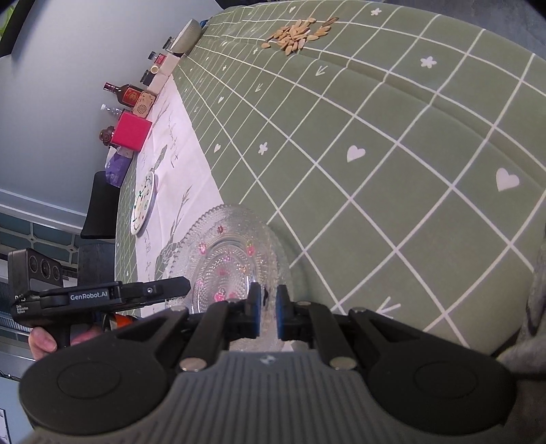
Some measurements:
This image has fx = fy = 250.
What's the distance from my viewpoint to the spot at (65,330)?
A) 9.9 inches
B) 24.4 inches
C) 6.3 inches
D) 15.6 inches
C)
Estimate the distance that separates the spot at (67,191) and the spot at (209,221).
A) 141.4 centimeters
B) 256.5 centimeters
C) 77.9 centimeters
A)
